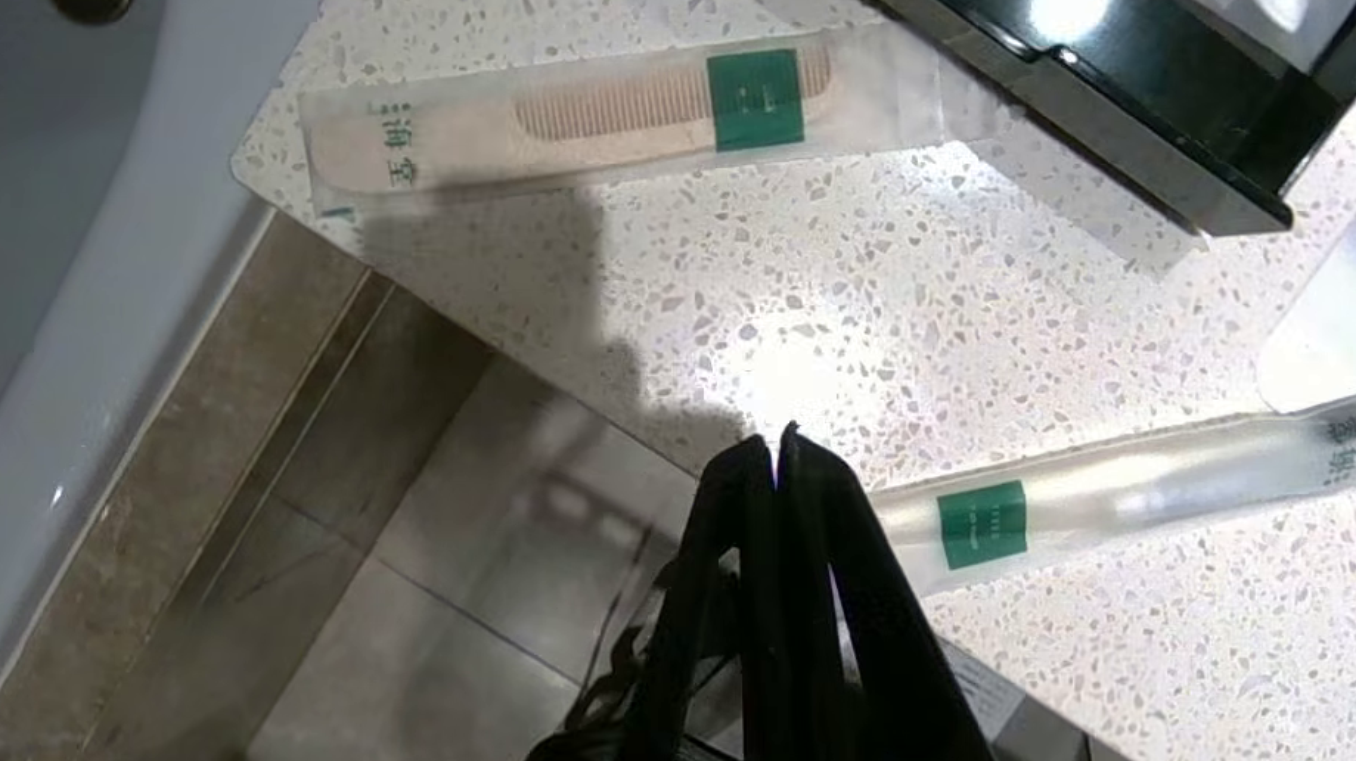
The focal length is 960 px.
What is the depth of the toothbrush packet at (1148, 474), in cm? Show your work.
Physical span ≈ 3.2 cm
Edge pixels: (1139, 435), (1161, 528)
Apparent span = √((1161 − 1139)² + (528 − 435)²) = 96 px
Depth = focal length × physical span / apparent span = 960 × 3.2 / 96 = 32.0 cm
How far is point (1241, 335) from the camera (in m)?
0.316
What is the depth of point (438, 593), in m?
1.223
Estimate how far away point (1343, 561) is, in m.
0.331
